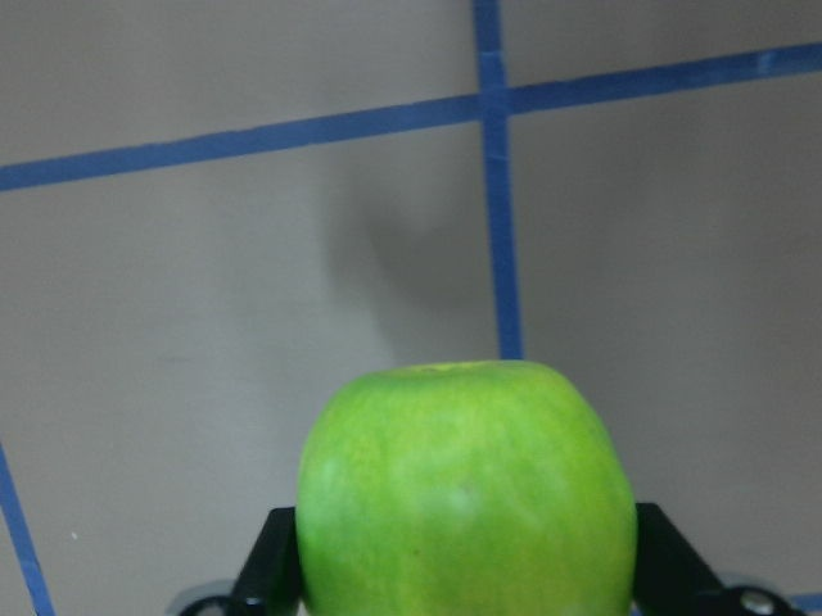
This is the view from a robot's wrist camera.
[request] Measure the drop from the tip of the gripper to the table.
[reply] I'd estimate 0.098 m.
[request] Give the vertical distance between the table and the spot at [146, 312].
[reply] Its height is 0.000 m.
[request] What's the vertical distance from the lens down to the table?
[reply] It's 0.239 m up.
